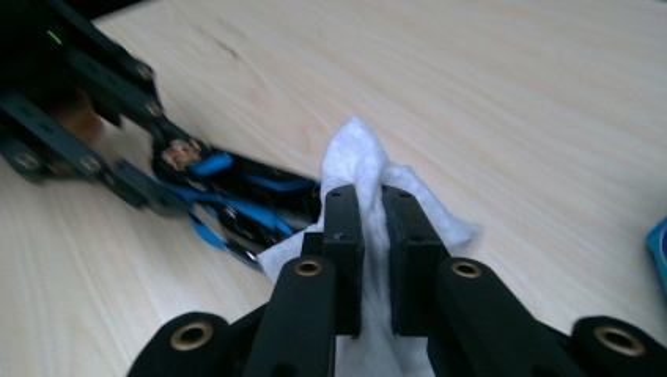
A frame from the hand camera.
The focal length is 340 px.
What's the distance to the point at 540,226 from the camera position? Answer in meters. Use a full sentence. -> The range from the camera to the point at 540,226 is 0.189 meters.
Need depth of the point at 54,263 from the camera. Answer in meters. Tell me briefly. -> The scene depth at the point at 54,263 is 0.204 meters.
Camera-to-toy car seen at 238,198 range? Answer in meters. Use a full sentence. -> As far as I can tell, the toy car seen at 238,198 is 0.164 meters from the camera.
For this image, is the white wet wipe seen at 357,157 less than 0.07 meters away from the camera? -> No.
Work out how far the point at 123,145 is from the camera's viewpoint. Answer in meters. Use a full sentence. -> The distance from the camera to the point at 123,145 is 0.262 meters.
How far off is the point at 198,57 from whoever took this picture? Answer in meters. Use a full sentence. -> The point at 198,57 has a depth from the camera of 0.331 meters.
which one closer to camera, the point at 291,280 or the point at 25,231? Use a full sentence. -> From the camera's viewpoint, the closer of the point at 291,280 and the point at 25,231 is the point at 291,280.
